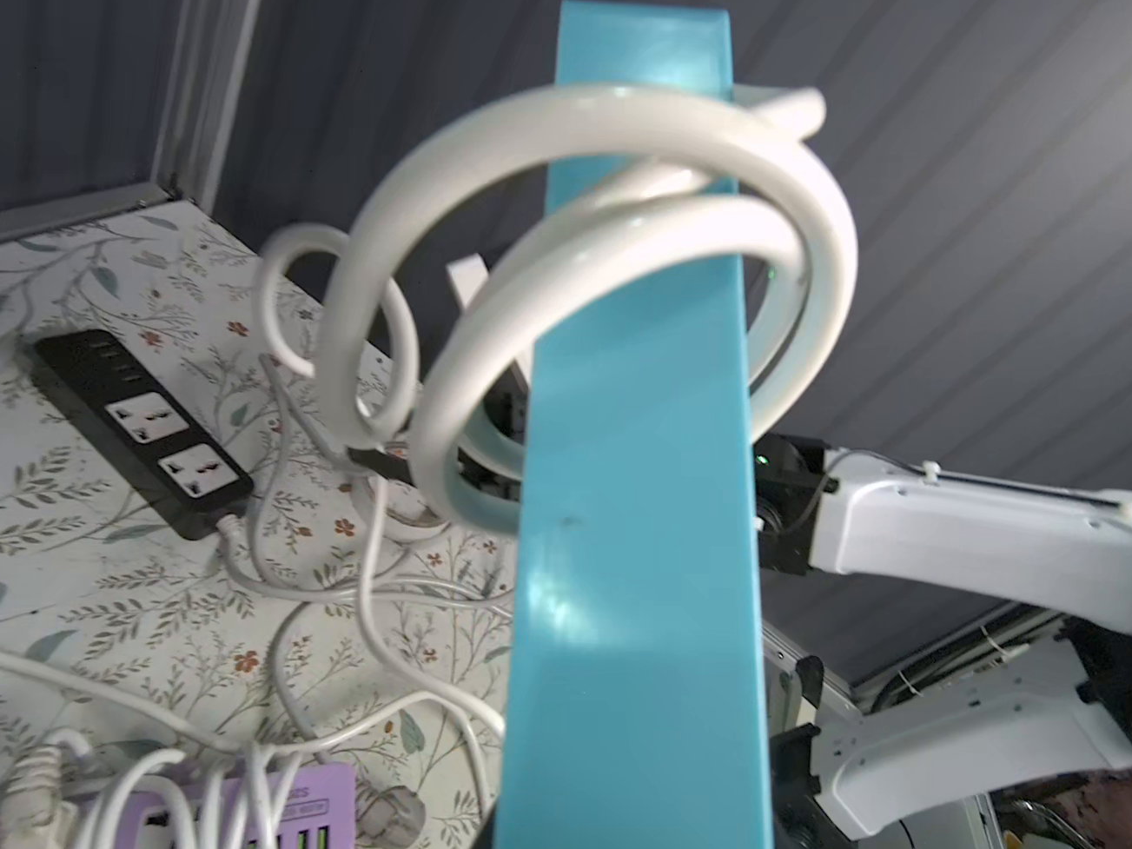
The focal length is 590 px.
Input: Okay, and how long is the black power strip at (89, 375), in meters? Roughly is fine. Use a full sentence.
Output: The estimated length of the black power strip at (89, 375) is 0.16 meters.
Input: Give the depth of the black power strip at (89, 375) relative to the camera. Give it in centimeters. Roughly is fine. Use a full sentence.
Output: The black power strip at (89, 375) has a depth from the camera of 40 centimeters.
